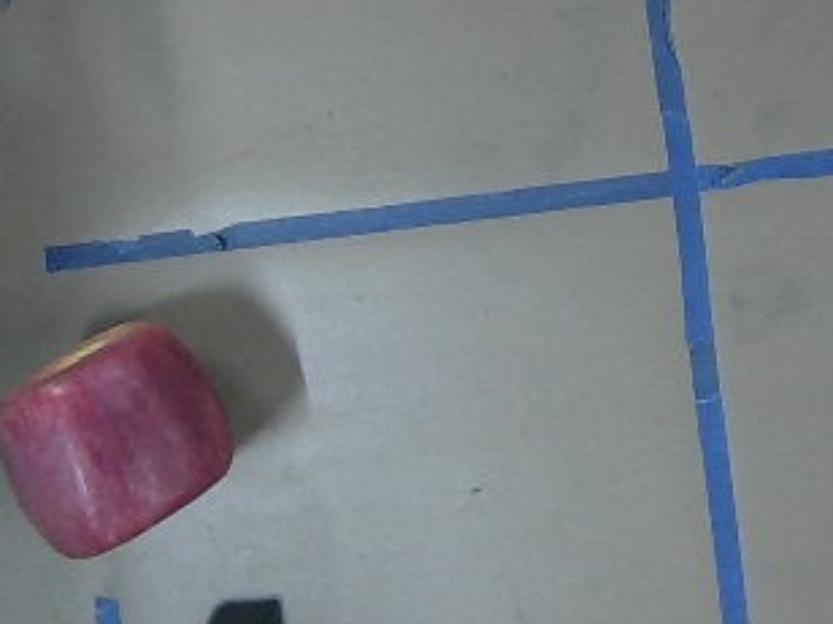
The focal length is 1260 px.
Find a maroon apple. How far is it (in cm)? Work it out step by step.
Pixel: (114, 436)
Endpoints: (59, 359), (164, 516)
Size in pixels = sqrt((164 - 59)**2 + (516 - 359)**2) = 189 px
Actual size ~ 6.6 cm
Depth = focal length * actual size / size in pixels = 1260 * 6.6 / 189 = 44.0 cm
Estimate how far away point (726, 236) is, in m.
0.475
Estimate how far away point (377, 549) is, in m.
0.491
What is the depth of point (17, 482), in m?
0.436
